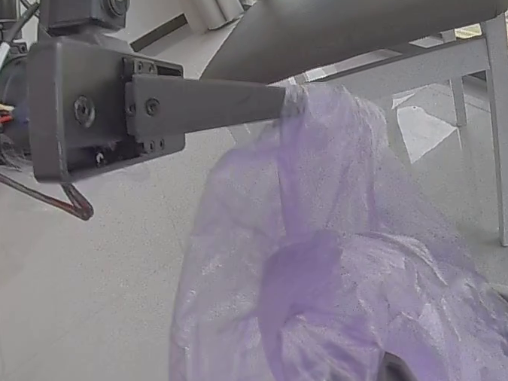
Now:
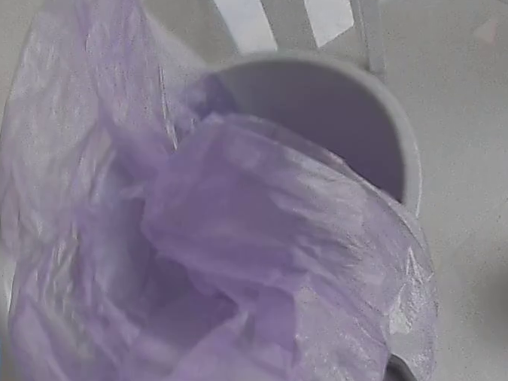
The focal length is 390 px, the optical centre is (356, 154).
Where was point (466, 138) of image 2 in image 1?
out of view
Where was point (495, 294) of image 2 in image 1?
out of view
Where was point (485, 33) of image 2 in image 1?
out of view
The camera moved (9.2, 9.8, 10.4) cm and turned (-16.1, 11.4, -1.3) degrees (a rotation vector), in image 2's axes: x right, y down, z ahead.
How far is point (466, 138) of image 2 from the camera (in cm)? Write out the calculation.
Same point in image 1: out of view, so can't triangulate
Depth ≈ 49.2 cm
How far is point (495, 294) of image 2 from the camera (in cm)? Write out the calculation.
Same point in image 1: out of view, so can't triangulate
Depth ≈ 38.4 cm
